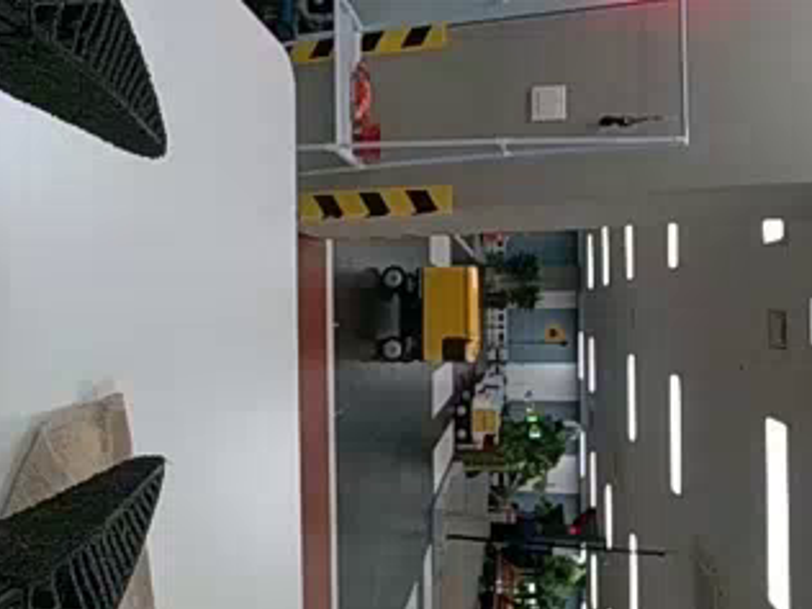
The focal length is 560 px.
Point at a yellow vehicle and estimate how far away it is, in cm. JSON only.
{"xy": [438, 291], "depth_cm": 417.3}
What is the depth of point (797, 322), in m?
3.35
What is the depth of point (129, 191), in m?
0.37
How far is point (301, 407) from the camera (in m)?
2.76
